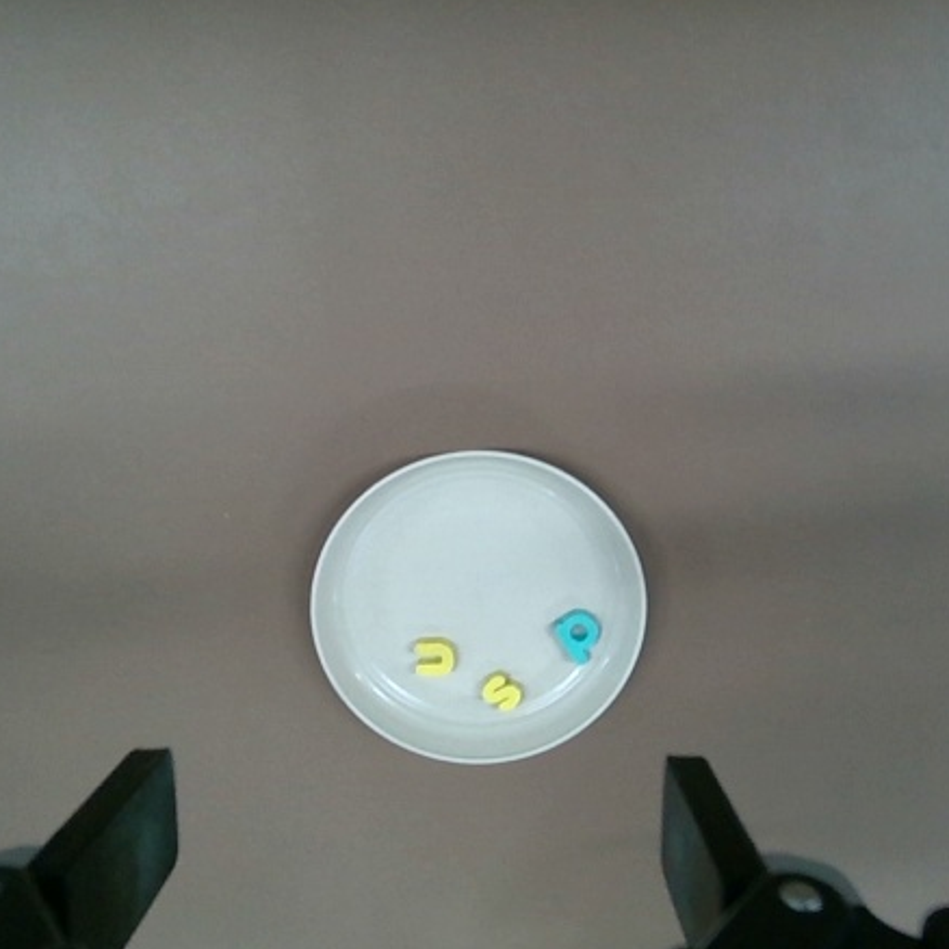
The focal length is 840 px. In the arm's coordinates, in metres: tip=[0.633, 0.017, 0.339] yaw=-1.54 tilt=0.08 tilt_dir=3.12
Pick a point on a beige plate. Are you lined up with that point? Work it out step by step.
Beige plate: pixel (477, 531)
Going straight down, the gripper lands at: (459, 462)
Gap right in the image ≈ 0.010 m
Gap up in the image ≈ -0.045 m
Image right, in the arm's axes = (cos(yaw), sin(yaw)) = (cos(-1.54), sin(-1.54)) = (0.031, -1.000)
Image up, in the arm's axes = (-sin(yaw), cos(yaw)) = (1.000, 0.031)
Move = gap right × image right + gap up × image up = 0.010 × (0.031, -1.000) + (-0.045) × (1.000, 0.031) = (-0.045, -0.011) m
New position = tip + move = (0.633, 0.017) + (-0.045, -0.011) = (0.588, 0.006) m
Distance to move = √((-0.045)² + (-0.011)²) = 0.046 m
Lined up (within 0.02 m)? 0.046 ≥ 0.02, so no
